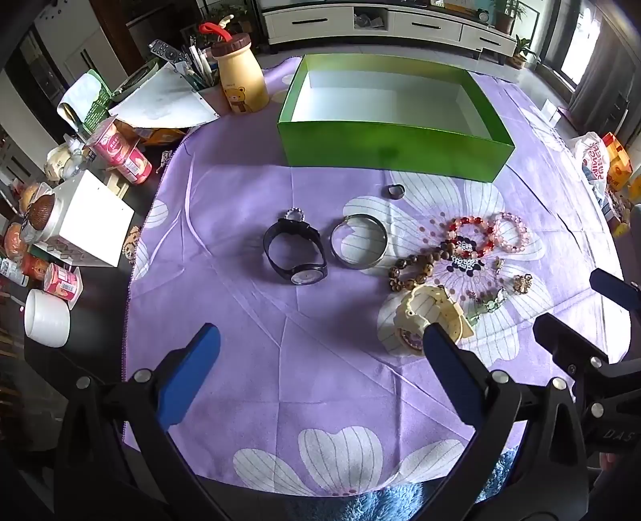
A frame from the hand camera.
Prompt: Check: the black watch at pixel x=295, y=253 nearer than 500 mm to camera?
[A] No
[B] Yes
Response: B

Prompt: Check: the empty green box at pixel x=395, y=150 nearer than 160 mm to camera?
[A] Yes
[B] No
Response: B

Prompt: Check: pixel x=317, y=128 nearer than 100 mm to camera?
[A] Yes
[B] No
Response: B

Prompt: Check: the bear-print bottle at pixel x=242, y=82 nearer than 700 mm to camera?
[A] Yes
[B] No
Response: A

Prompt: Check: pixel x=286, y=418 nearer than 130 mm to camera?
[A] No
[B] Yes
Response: A

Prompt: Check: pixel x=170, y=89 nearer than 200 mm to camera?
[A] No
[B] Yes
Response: A

